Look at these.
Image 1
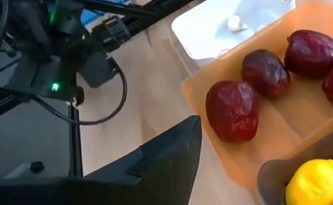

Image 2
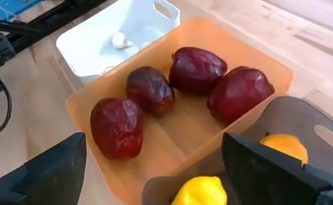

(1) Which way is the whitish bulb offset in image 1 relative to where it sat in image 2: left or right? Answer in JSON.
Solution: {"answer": "right"}
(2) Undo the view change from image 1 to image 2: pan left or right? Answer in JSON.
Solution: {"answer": "left"}
